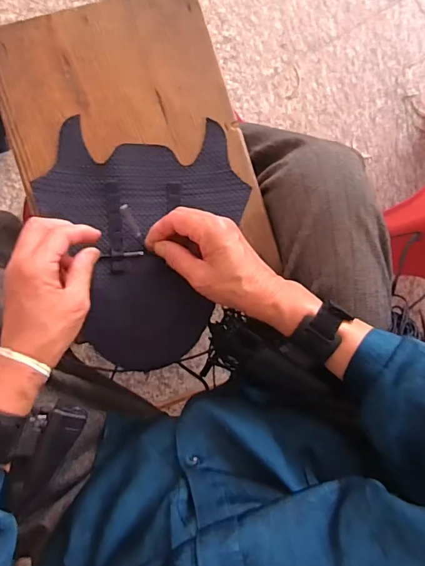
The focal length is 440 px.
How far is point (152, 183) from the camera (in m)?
0.44
